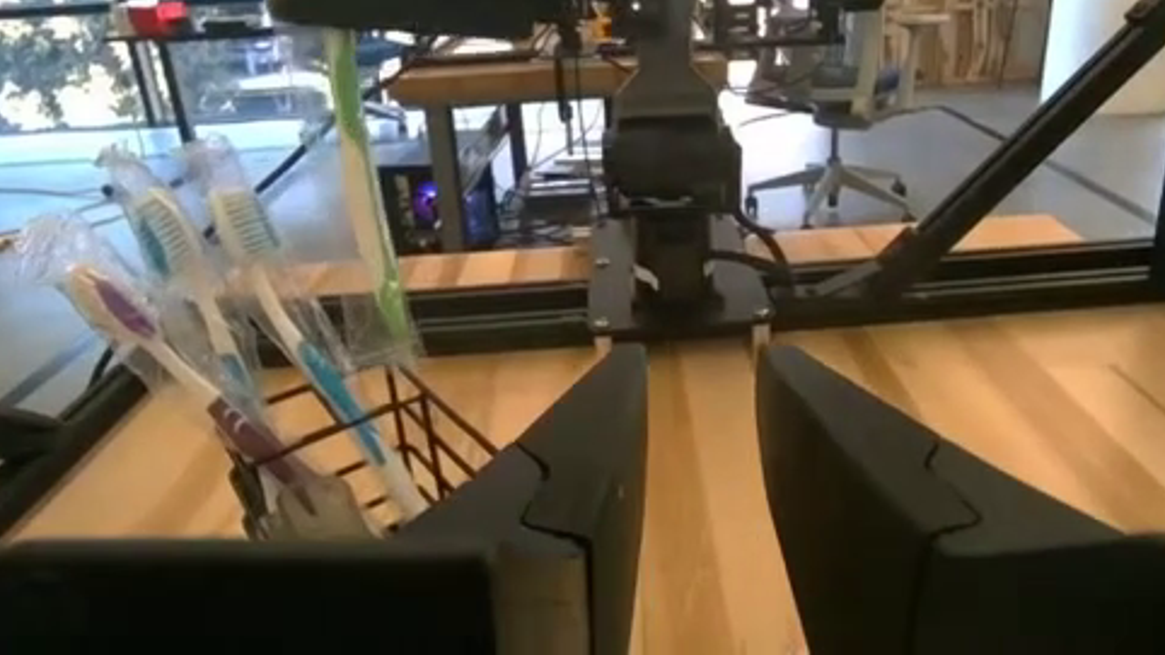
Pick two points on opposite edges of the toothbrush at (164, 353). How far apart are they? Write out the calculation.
Real size ≈ 10.4 cm
Edges: (71, 273), (308, 478)
Apparent size = √((308 - 71)² + (478 - 273)²) = 313 px
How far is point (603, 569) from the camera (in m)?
0.059
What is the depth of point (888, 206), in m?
2.971
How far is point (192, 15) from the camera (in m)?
3.658
